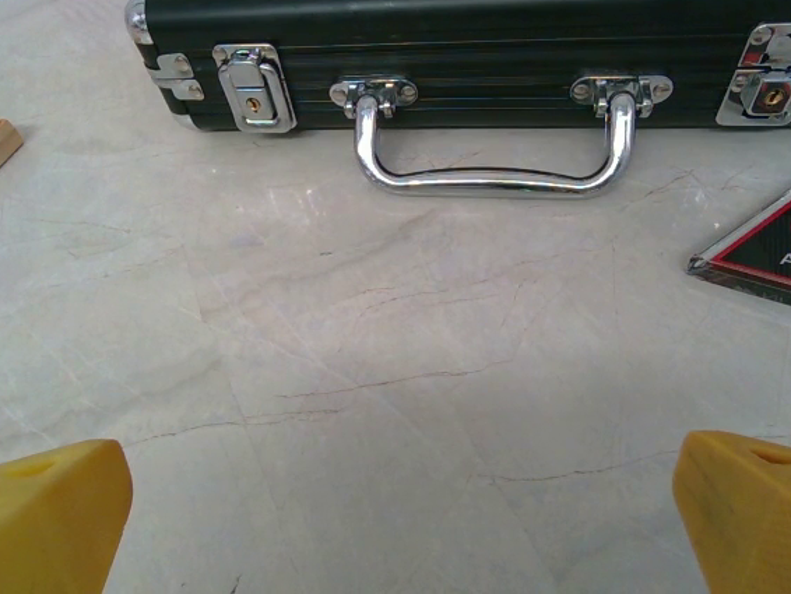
Robot, how far forward along the tool axis is the case at (482, 6) from your fingertips, in centimetres?
14.3 centimeters.

Checking alignment with the case at (482, 6): does the arm go left or right?
Right.

Given the wrist camera frame, should the end effector be moved up or down to point directly at the case at (482, 6)?
Up.

